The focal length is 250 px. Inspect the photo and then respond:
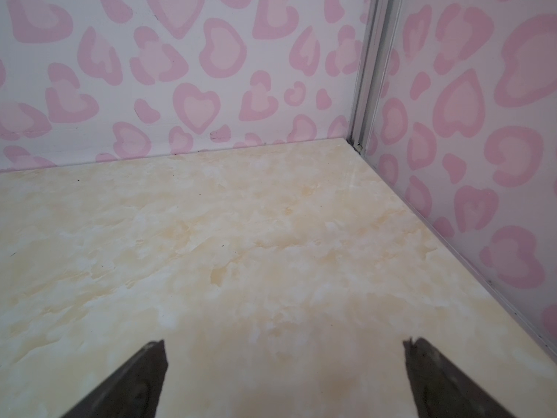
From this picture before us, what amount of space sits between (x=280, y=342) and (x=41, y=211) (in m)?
0.322

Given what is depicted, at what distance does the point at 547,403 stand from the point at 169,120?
20.23 inches

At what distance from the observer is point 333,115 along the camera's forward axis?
18.65 inches

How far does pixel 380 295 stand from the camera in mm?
222

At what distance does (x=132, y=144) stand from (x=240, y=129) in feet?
0.598

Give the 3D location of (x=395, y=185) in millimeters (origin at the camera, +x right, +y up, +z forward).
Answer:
(205, 38, 430)

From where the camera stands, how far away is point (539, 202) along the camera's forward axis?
237 millimetres

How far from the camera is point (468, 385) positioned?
63 millimetres

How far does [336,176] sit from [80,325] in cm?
32.3

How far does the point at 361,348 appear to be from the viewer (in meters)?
0.188

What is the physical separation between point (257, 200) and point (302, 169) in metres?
0.097

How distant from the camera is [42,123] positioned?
0.379 meters

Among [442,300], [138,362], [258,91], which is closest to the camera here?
[138,362]

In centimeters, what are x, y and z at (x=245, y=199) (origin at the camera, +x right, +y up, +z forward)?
(-4.3, 1.1, 32.5)

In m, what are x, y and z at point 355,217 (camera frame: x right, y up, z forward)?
(0.094, -0.010, 0.300)

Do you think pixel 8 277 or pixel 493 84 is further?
pixel 493 84

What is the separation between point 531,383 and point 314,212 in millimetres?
223

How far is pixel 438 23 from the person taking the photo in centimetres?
31.7

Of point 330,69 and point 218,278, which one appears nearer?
point 218,278

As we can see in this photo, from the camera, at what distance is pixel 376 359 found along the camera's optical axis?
182mm

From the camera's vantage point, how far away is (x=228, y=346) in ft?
0.622

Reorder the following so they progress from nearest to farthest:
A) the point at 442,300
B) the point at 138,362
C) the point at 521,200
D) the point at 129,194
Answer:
the point at 138,362
the point at 442,300
the point at 521,200
the point at 129,194

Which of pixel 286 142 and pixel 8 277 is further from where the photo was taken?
pixel 286 142
